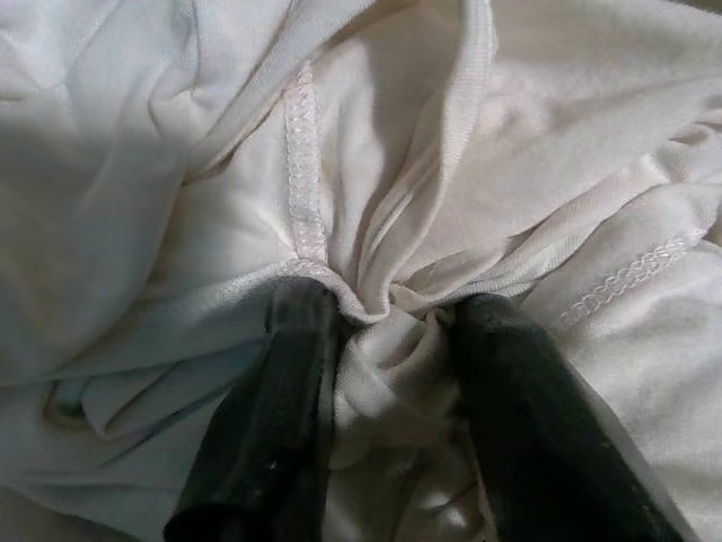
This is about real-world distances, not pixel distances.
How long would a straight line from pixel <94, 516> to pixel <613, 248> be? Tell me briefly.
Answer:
Roughly 0.122 m in a straight line.
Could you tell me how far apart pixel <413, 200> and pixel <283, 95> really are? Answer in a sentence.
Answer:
It's about 0.034 m.
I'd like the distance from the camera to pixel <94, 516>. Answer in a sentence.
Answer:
I'd say 0.097 m.
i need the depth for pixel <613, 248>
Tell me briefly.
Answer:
Somewhere near 0.089 m.
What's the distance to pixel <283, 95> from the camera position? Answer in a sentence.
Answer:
That's 0.091 m.
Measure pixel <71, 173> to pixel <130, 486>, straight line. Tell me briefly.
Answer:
Around 0.067 m, point to point.
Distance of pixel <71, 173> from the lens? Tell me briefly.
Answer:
Depth: 0.095 m.
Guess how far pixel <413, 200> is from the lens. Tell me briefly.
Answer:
Close to 0.086 m.
